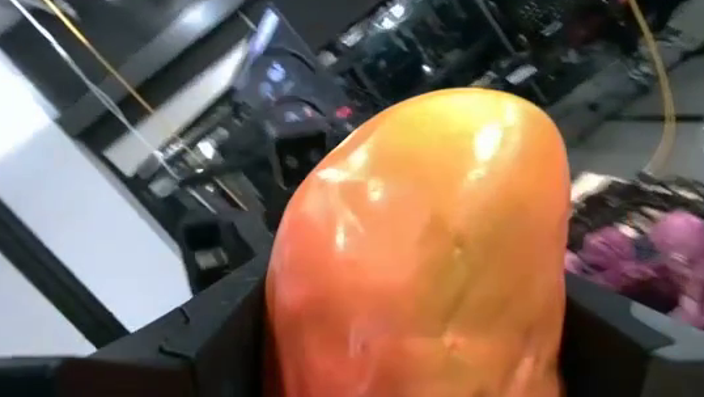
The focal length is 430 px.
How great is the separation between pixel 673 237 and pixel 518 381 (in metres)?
0.45

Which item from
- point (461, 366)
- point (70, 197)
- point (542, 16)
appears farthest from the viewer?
point (70, 197)

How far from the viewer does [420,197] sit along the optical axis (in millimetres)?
73

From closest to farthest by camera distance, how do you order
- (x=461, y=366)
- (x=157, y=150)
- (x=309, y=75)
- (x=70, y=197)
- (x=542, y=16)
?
(x=461, y=366) → (x=309, y=75) → (x=542, y=16) → (x=70, y=197) → (x=157, y=150)

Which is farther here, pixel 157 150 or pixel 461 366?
pixel 157 150

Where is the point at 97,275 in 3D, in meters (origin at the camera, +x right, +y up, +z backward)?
(-1.858, -0.563, -3.086)

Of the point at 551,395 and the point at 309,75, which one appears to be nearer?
the point at 551,395

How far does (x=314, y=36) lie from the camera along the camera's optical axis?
3.53m

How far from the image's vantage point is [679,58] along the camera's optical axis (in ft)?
9.73

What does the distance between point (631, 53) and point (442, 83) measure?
1358 mm

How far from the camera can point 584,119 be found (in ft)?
10.32

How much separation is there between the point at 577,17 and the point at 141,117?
3.22 meters

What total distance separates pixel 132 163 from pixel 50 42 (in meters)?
1.07

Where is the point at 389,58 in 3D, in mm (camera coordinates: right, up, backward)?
(322, 1213, -3657)

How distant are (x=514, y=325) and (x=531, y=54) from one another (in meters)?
2.47

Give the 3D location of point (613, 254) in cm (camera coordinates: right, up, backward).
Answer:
(28.7, -6.2, -46.2)

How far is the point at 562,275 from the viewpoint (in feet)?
0.25

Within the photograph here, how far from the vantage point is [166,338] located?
6.3cm

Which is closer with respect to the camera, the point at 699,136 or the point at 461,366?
the point at 461,366

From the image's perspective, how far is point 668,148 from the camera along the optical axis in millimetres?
2186

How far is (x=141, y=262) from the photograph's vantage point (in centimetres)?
329.6

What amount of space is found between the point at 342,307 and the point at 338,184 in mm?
23

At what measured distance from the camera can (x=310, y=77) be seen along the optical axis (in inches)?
39.55
